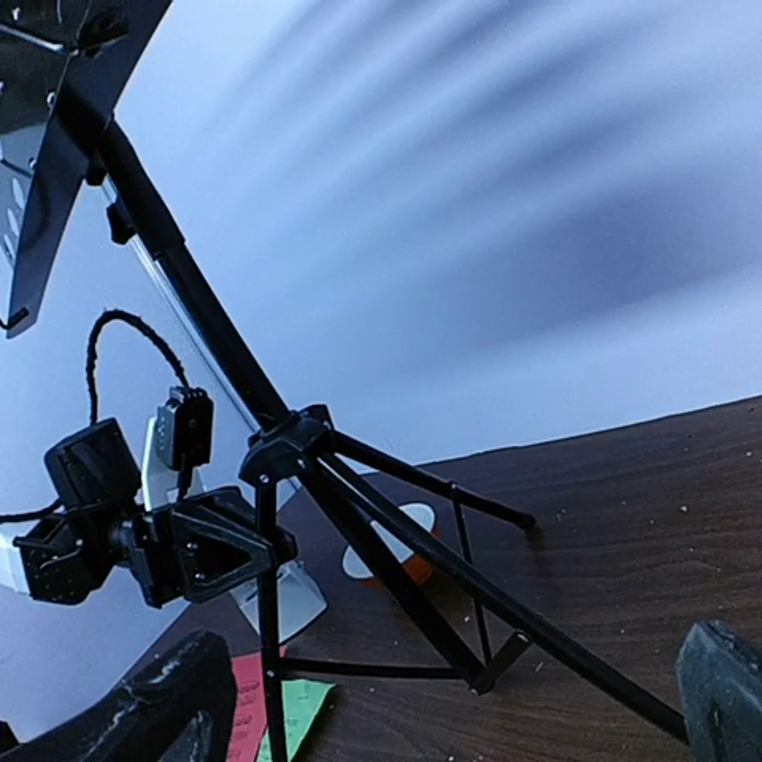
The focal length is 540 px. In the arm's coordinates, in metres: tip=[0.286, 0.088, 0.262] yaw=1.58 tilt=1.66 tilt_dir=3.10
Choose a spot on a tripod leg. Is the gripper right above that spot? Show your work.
Tripod leg: at (343, 445)
Where the gripper would land: below the image
Gap right in the image ≈ -0.074 m
Gap up in the image ≈ 0.199 m
Image right, in the arm's axes = (cos(yaw), sin(yaw)) = (cos(1.58), sin(1.58)) = (-0.009, 1.000)
Image up, in the arm's axes = (-sin(yaw), cos(yaw)) = (-1.000, -0.009)
Move = gap right × image right + gap up × image up = -0.074 × (-0.009, 1.000) + 0.199 × (-1.000, -0.009) = (-0.198, -0.076) m
New position = tip + move = (0.286, 0.088) + (-0.198, -0.076) = (0.088, 0.012) m
Distance to move = √((-0.198)² + (-0.076)²) = 0.212 m
Lined up (within 0.02 m)? 0.212 ≥ 0.02, so no
